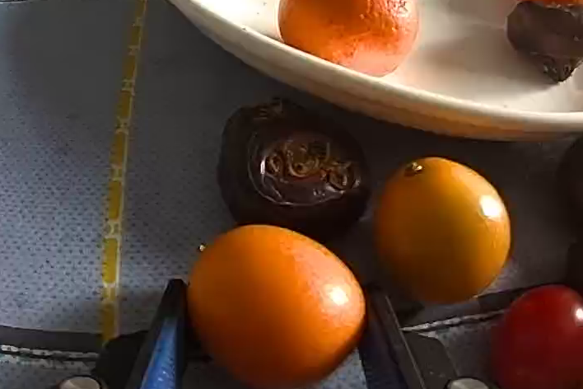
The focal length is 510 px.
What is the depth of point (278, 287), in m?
0.099
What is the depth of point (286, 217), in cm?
13.0
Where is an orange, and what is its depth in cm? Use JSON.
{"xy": [277, 309], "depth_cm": 9.7}
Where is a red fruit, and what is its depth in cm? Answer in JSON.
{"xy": [544, 342], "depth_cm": 10.6}
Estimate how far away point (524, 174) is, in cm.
16.8
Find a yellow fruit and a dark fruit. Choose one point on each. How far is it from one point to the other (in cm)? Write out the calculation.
Yellow fruit: pixel (441, 231), depth ≈ 11.4 cm
Dark fruit: pixel (293, 169), depth ≈ 13.4 cm
Offset in the image plane ≈ 3.7 cm
Depth offset = 13.4 − 11.4 = 2.0 cm
Total distance = √(offset in the image plane² + depth offset²) = √(3.7² + 2.0²) = 4.2 cm
